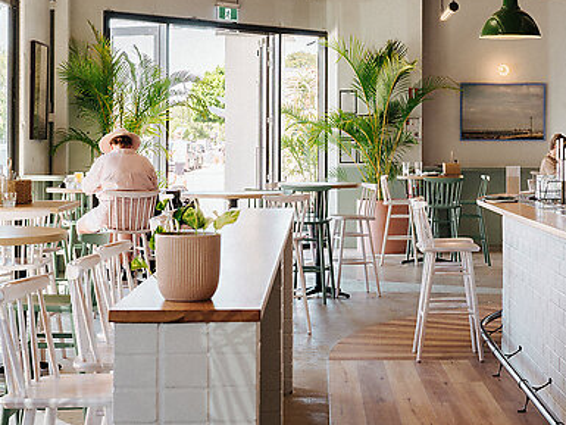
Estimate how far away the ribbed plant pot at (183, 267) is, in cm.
262.9
